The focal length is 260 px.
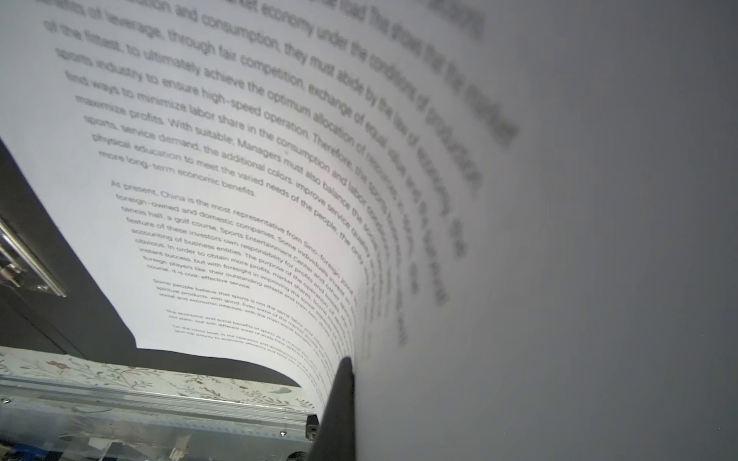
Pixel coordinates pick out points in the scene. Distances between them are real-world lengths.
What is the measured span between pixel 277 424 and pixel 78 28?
393mm

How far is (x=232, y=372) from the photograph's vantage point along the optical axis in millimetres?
232

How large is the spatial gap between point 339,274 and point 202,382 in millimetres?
244

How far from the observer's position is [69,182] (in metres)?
0.106

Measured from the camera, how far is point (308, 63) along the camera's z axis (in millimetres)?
74

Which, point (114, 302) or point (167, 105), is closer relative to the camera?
point (167, 105)

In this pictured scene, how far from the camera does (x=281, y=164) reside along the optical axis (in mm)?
95

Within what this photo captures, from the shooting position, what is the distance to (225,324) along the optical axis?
0.540ft

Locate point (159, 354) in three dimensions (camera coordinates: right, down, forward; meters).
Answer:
(-0.162, 0.099, 0.213)

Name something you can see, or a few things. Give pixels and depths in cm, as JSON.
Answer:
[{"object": "files", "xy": [239, 160], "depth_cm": 9.5}]

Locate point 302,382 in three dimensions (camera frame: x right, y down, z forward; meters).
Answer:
(-0.039, 0.104, 0.183)

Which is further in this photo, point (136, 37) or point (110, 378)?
point (110, 378)

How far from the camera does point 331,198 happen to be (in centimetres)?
9.8

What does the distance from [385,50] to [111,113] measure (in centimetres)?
9.3

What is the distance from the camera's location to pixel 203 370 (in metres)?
0.230

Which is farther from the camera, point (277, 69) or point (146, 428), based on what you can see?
point (146, 428)

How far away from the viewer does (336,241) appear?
107mm

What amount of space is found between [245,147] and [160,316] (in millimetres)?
143
